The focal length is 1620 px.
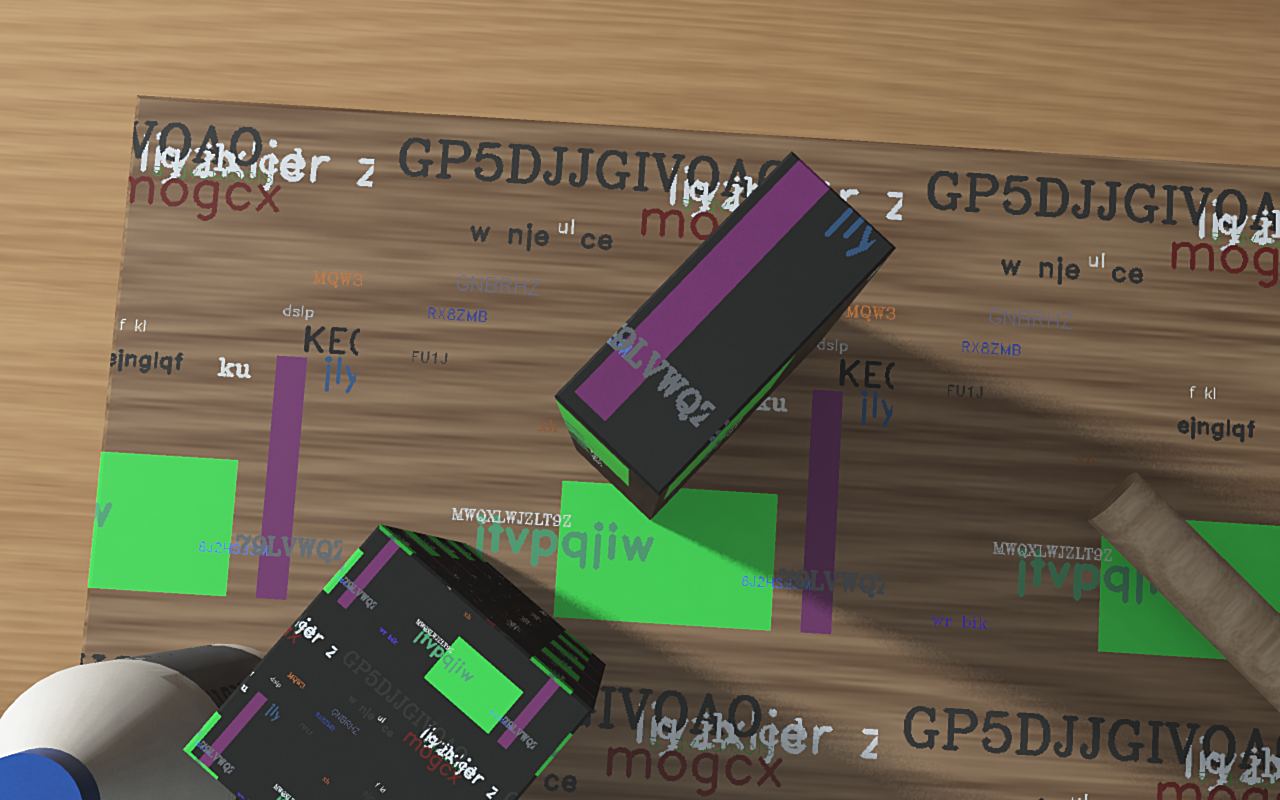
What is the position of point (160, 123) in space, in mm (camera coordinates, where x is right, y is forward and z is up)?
(-180, 606, 104)

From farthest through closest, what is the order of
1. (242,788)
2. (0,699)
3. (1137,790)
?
(0,699) → (1137,790) → (242,788)

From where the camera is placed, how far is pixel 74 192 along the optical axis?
128.5 cm

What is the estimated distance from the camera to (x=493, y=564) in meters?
0.589

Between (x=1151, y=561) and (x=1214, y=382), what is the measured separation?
77 mm

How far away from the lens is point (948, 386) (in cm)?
59.7

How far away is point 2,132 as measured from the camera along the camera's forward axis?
1290 mm

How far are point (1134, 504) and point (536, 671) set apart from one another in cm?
27.4

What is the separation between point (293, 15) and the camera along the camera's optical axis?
130.2cm

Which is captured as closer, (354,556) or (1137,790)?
(354,556)

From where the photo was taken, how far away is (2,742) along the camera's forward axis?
0.435m

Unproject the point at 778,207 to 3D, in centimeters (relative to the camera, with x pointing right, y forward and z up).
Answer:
(3.6, 42.3, 5.0)

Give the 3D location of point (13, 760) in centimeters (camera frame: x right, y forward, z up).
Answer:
(-15.2, 39.2, -8.7)

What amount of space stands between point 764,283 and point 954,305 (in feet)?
0.652

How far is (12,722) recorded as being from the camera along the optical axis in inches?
17.29

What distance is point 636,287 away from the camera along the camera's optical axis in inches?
23.65

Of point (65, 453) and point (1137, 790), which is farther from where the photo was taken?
point (65, 453)

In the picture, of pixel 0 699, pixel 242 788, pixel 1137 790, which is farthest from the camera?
pixel 0 699

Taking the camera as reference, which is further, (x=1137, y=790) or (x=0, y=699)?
(x=0, y=699)

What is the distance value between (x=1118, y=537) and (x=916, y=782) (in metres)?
0.113

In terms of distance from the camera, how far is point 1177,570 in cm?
56.6

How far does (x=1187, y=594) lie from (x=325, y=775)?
0.327m

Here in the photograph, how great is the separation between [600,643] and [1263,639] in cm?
23.3
